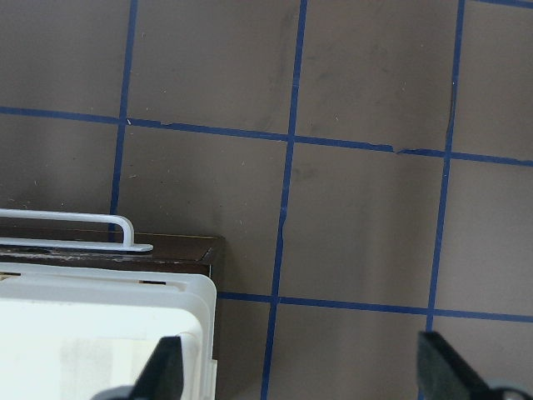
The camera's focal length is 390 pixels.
The fingertips would draw level with the white bar handle @ [28, 214] after a forward move of eleven inches.
The arm's lateral step to align the jaws with the white bar handle @ [28, 214] is eleven inches to the left.
In the gripper's camera frame, the direction toward the white bar handle @ [28, 214] is up.
